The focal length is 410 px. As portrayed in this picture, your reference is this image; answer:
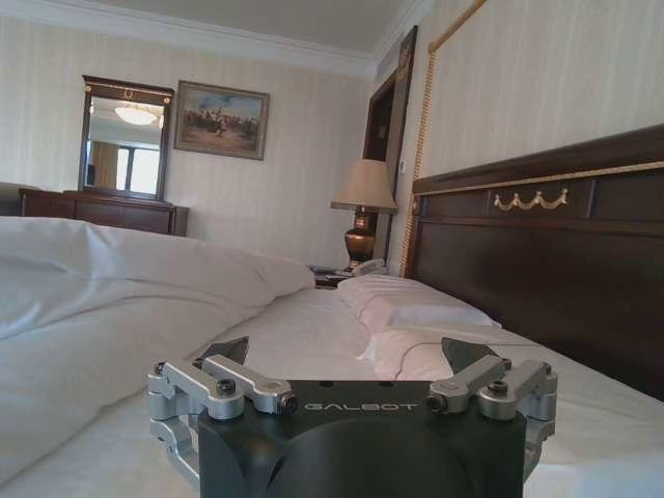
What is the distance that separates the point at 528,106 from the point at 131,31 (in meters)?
3.472

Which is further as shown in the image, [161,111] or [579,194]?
[161,111]

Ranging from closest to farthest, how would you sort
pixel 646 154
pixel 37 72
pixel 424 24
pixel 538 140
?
pixel 646 154, pixel 538 140, pixel 424 24, pixel 37 72

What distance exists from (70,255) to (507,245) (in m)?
1.206

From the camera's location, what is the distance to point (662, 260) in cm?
79.4

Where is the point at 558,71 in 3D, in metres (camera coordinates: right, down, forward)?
(0.701, -0.547, 1.212)

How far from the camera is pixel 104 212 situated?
3.135m

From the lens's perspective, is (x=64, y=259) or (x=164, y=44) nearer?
(x=64, y=259)

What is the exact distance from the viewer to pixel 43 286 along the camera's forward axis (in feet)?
2.107

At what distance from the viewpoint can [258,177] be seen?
3.732 metres

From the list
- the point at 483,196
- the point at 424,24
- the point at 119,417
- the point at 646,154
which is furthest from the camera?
the point at 424,24

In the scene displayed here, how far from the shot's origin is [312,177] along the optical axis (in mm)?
3797

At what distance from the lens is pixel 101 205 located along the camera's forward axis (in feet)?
10.262

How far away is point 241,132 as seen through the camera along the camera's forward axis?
3.668m

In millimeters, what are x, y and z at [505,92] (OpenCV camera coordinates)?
(666, -593, 1497)

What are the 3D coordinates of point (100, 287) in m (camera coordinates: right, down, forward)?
(-0.406, 0.064, 0.726)

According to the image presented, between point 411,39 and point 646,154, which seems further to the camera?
point 411,39

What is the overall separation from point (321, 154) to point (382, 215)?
1.193 metres

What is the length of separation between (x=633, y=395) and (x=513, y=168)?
2.623 ft

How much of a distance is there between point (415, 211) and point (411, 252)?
0.217 meters

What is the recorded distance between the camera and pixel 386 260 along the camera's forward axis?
8.989 feet

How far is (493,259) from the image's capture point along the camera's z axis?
1395mm

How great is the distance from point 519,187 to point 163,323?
3.579 feet
